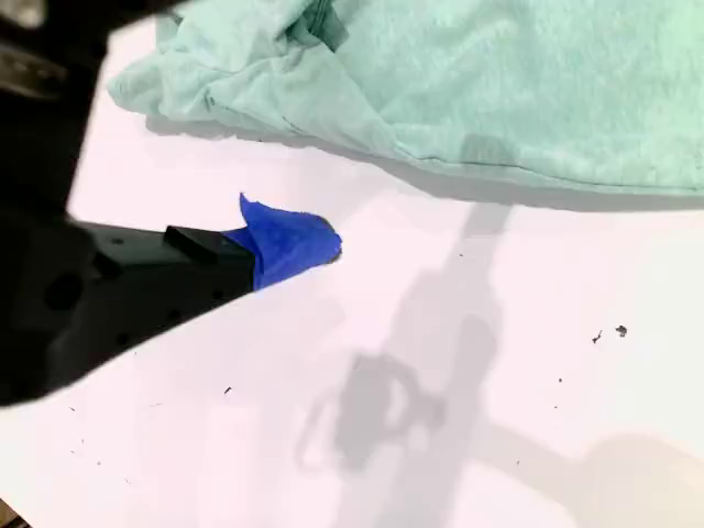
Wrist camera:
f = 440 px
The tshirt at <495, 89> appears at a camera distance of 15.1 centimeters.
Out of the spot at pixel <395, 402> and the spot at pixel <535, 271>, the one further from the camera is the spot at pixel <395, 402>.
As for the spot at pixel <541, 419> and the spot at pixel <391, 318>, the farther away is the spot at pixel <391, 318>.
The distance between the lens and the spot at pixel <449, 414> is 16.8 centimeters.
